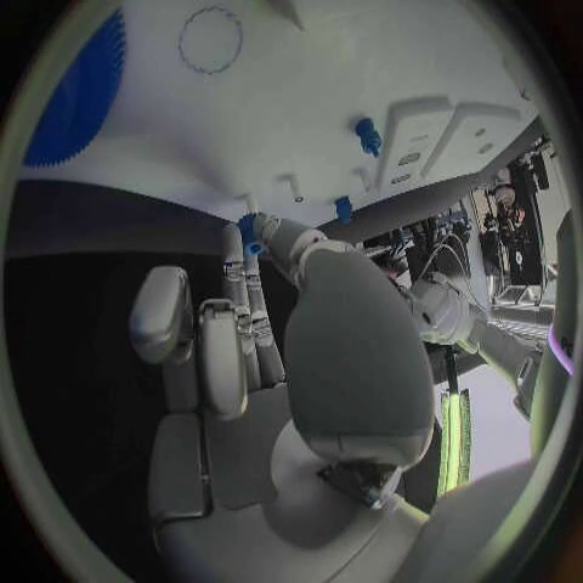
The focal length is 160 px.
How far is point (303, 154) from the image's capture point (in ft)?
0.345

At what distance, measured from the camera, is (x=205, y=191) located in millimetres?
107

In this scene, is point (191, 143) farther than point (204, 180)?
No

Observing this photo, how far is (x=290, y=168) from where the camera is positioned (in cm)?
11.7

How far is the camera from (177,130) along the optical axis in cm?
5.5

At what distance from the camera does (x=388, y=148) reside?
102mm

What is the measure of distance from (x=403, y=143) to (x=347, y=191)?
85mm

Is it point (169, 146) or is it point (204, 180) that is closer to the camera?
point (169, 146)

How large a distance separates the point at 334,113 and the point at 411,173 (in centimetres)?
13.8

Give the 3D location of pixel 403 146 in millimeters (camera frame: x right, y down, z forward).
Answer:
(98, -97, 96)

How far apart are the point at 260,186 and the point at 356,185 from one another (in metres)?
0.113

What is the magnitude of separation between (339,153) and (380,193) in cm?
12.2

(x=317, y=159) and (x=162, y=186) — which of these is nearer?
(x=162, y=186)

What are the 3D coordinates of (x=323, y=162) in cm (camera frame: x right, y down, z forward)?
(3.0, -8.5, 11.8)

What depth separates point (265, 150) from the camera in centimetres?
9.2

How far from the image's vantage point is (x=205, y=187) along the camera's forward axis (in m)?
0.104

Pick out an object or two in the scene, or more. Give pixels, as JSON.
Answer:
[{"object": "blue gear", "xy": [73, 97]}]

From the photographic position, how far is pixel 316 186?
15.2 cm
